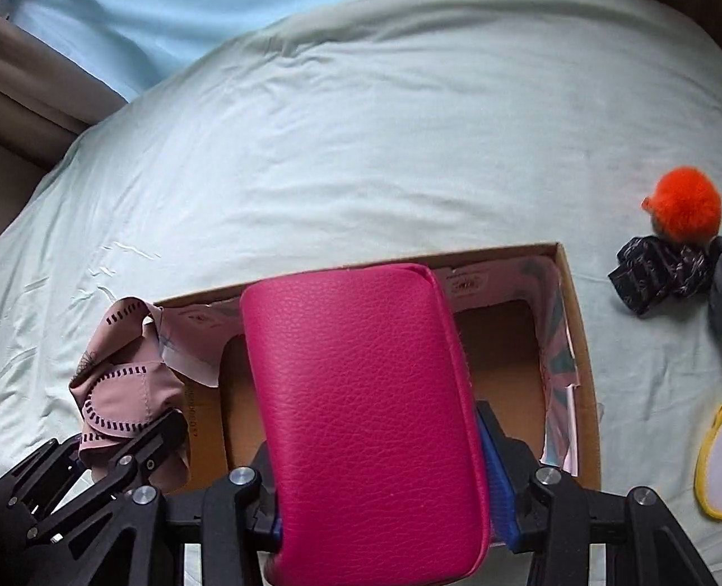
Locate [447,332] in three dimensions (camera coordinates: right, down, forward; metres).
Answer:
(0.025, 0.011, 0.097)

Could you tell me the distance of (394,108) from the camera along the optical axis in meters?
0.37

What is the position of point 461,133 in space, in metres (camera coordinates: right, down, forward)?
(0.103, -0.173, 0.331)

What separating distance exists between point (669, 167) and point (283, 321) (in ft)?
1.34

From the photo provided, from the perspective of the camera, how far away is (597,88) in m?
0.29

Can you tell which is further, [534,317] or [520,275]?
[534,317]

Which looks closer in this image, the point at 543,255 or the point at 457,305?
the point at 543,255

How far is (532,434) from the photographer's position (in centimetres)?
23.1

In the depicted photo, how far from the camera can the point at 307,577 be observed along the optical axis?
0.201 ft

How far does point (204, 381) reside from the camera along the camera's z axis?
11.58 inches

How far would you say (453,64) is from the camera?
0.36 meters

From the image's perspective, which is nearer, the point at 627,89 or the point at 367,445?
the point at 367,445

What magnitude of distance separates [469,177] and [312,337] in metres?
0.28

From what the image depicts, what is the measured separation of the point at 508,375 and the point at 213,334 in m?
0.27

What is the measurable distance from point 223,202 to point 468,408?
408mm

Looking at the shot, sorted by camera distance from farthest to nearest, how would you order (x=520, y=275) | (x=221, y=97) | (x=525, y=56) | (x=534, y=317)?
(x=221, y=97) → (x=525, y=56) → (x=534, y=317) → (x=520, y=275)

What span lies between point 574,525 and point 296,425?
0.07 metres

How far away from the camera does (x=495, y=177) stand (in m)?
0.31

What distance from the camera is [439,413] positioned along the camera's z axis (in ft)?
0.28

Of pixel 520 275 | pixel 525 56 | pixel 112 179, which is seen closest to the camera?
pixel 520 275

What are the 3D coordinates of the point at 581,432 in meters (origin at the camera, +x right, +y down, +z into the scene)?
(0.122, 0.076, 0.153)

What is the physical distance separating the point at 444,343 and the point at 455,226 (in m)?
0.23

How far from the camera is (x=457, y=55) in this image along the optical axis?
36.6cm
